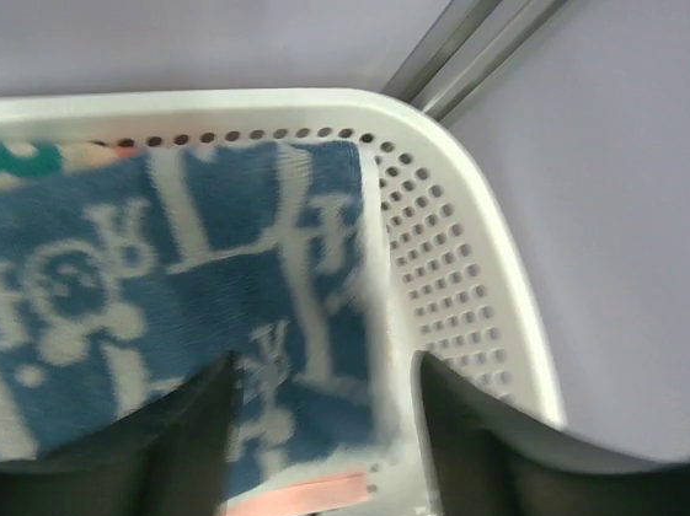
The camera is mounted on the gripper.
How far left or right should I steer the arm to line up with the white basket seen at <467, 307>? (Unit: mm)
That's 74 mm to the right.

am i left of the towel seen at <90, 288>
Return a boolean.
false

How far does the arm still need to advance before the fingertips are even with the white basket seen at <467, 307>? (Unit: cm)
7.9 cm in the pointing direction.

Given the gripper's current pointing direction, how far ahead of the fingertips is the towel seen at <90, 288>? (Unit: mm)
Roughly 37 mm ahead of the tips.

